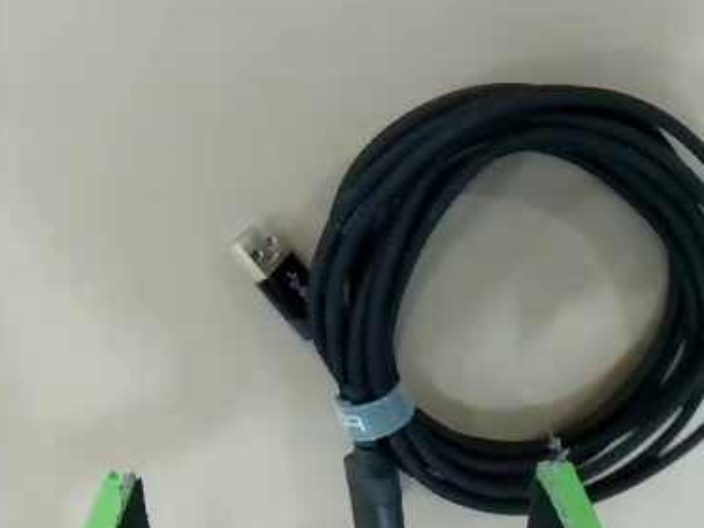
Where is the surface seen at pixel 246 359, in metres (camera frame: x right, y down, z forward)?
(-0.030, 0.027, 0.191)

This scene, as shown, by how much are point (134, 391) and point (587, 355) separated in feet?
0.443

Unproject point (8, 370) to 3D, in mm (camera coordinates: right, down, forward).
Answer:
(-104, 31, 188)

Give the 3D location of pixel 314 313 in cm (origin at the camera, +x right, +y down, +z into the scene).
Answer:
(-0.9, 1.2, 16.9)

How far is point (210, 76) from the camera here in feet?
0.570

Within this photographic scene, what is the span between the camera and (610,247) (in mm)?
189

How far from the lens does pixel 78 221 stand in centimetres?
18.0

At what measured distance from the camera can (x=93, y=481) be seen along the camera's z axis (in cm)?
19.8

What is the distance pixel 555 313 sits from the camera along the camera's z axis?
193 millimetres

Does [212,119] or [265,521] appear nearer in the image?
[212,119]

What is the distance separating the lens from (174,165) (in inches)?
7.01

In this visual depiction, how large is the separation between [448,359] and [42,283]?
11.9 centimetres

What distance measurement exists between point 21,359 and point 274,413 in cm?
7.9

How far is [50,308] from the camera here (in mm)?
185

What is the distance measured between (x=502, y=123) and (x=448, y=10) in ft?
0.130

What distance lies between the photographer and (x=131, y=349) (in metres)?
0.189

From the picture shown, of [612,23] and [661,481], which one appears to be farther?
[661,481]

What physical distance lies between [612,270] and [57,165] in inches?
6.31

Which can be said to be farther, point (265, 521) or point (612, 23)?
point (265, 521)

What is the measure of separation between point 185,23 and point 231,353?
0.092 m

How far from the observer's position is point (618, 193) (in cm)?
18.4
